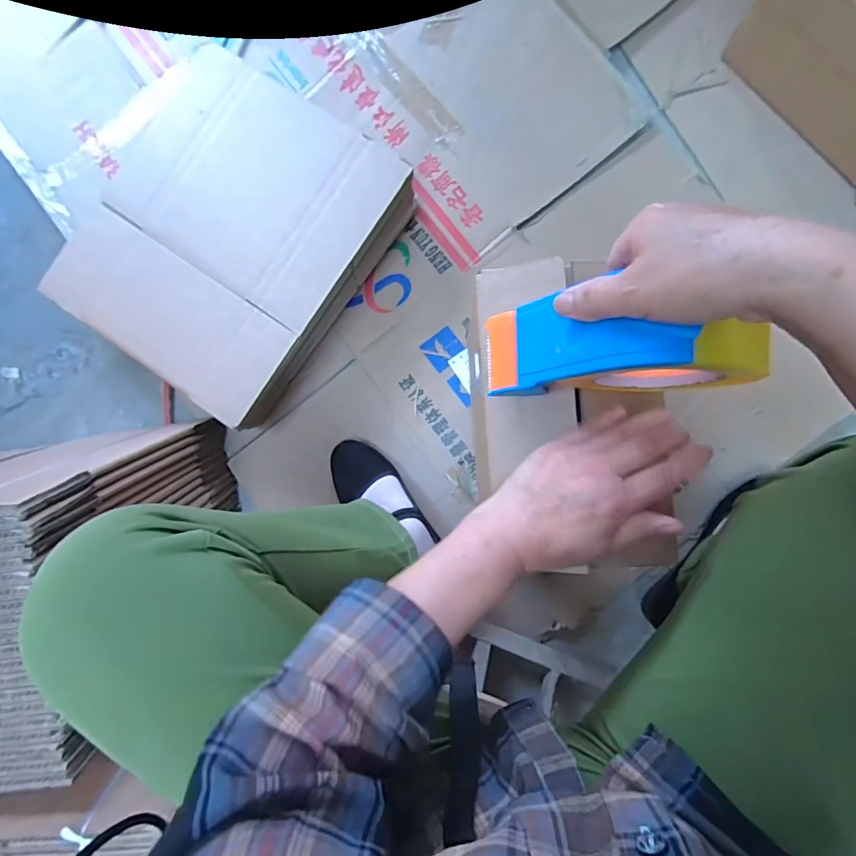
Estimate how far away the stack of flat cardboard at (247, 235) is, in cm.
64.3
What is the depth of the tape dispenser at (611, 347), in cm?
32.2
